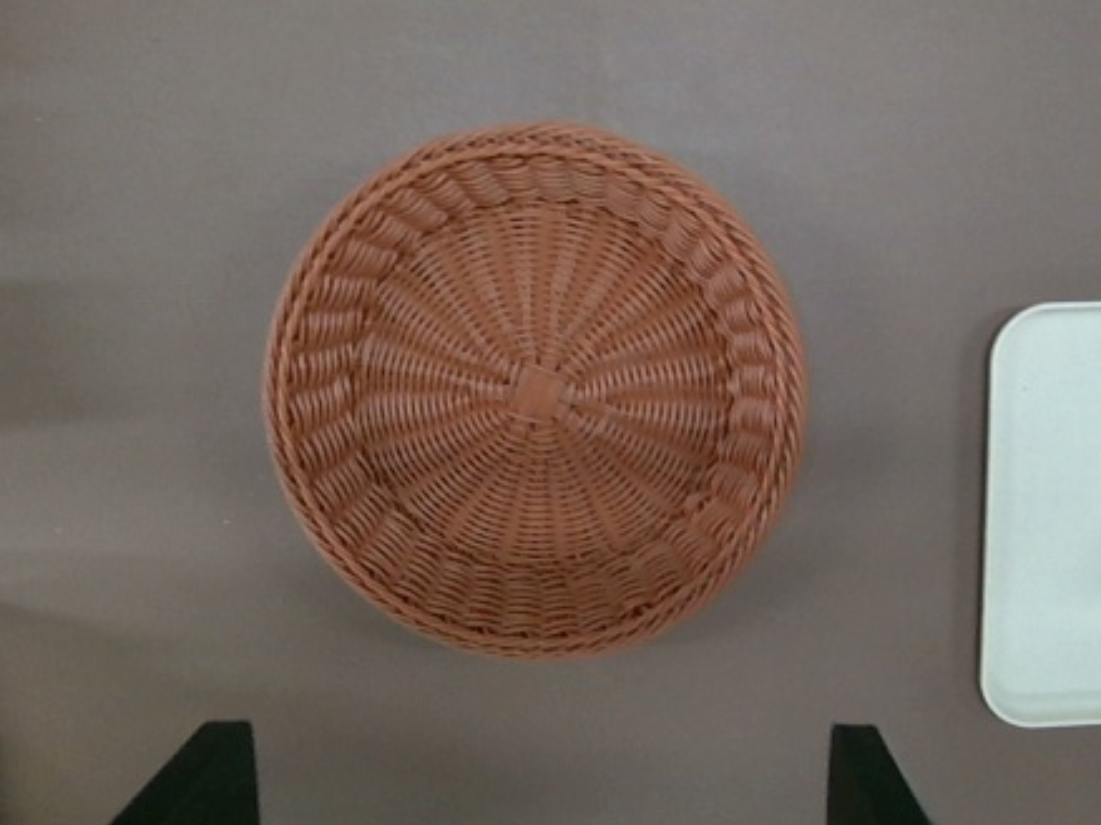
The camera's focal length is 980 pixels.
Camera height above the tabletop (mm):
575
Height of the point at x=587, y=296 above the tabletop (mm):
17
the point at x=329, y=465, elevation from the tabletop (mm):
33
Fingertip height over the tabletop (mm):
424
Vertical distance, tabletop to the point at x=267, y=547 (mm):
0
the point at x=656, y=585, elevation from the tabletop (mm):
40
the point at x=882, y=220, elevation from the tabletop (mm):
0
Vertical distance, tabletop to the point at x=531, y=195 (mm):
20
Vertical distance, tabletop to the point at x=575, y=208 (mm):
15
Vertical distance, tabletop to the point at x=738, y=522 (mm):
51
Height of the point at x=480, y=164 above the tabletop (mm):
46
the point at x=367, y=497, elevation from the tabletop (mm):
22
